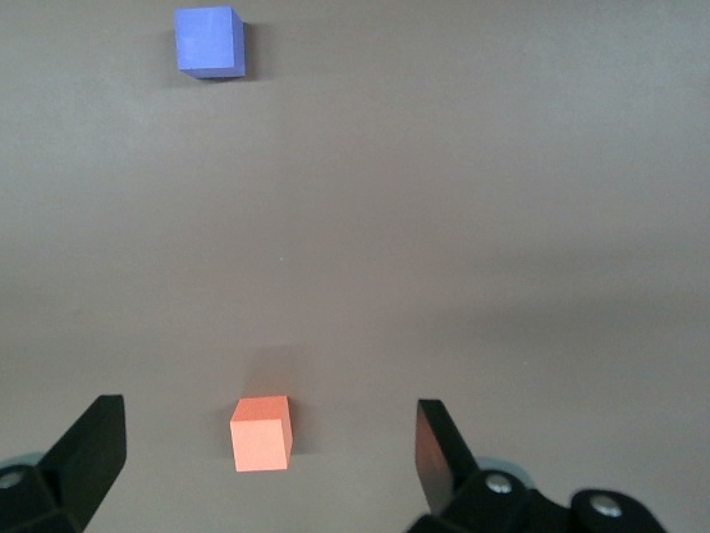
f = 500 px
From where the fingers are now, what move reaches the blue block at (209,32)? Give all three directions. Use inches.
Left 3.4in / up 8.5in / forward 14.4in
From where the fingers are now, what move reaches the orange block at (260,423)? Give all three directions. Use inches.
Left 1.6in / down 8.3in / forward 15.0in
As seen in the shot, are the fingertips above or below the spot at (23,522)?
Above
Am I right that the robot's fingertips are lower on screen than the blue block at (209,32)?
Yes
